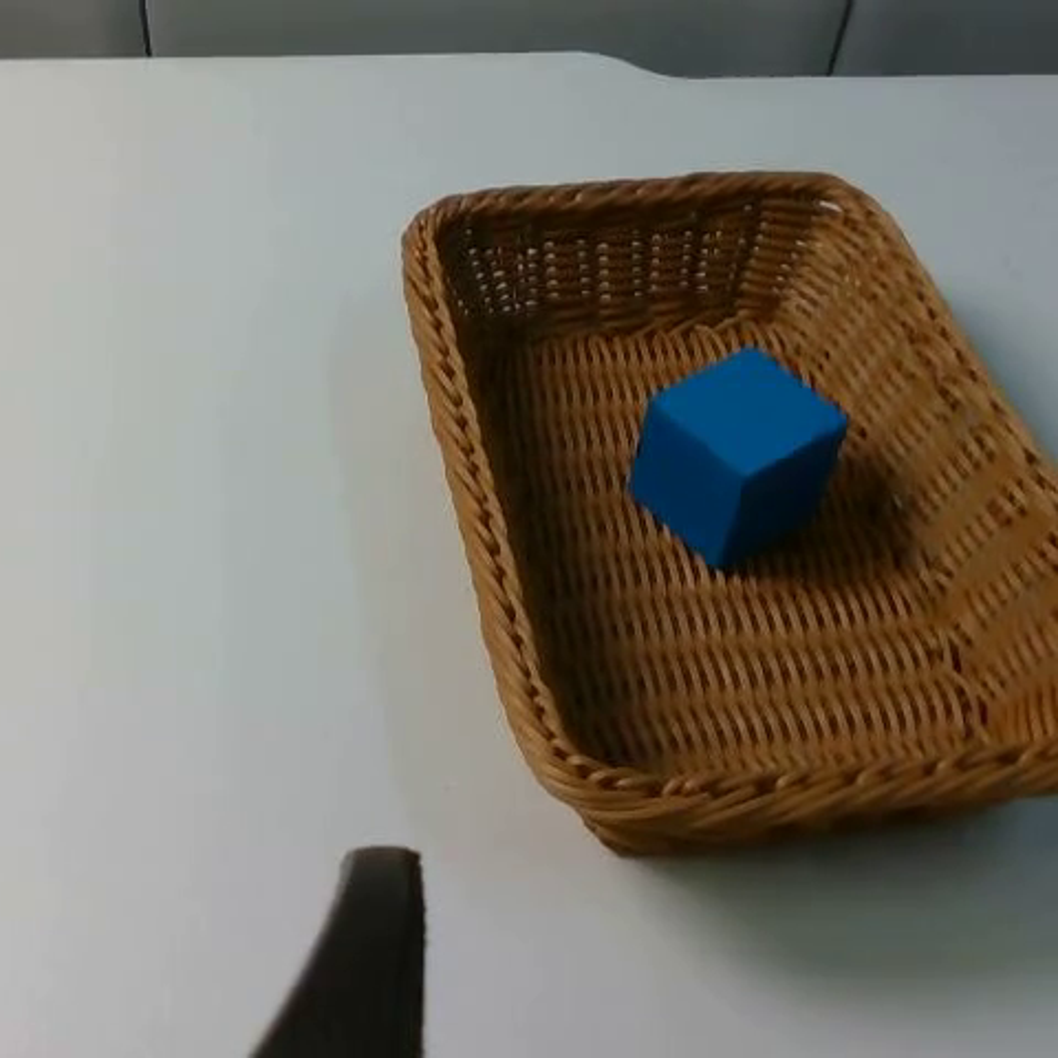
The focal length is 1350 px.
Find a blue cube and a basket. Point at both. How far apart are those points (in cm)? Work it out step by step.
Blue cube: at (737, 450), depth ≈ 46.9 cm
Basket: at (860, 677), depth ≈ 47.3 cm
Offset across the image ≈ 9.0 cm
Depth offset = 47.3 - 46.9 = 0.4 cm
Total distance = √(offset across the image² + depth offset²) = √(9.0² + 0.4²) = 9.0 cm
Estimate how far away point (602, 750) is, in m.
0.453
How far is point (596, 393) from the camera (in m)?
0.571
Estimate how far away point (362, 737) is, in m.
0.468
